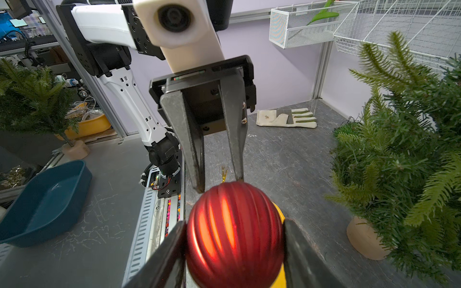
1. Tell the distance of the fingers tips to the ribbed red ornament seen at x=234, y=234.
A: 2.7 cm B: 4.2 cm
A
